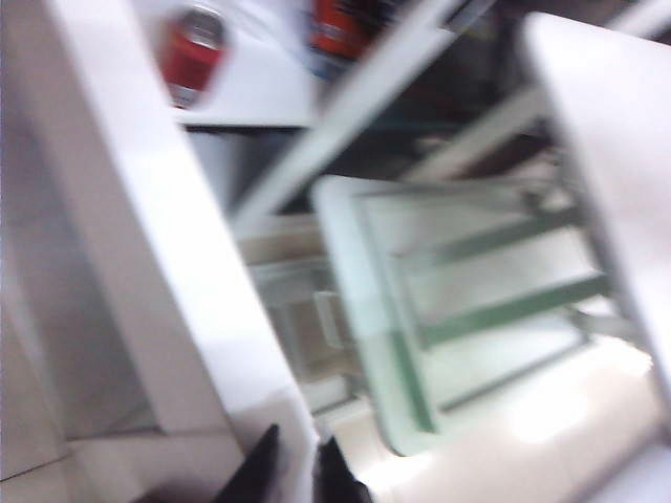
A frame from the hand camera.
Give the depth of the point at [598, 90] relative to the camera. (in mm) A rough figure will do. Answer: 503 mm
Tell me how far it is between the point at [275, 28] and the point at [394, 249]. (in mm) A rough figure will do. Answer: 384 mm
the depth at the point at [399, 104] in mm? A rough figure will do. Answer: 762 mm
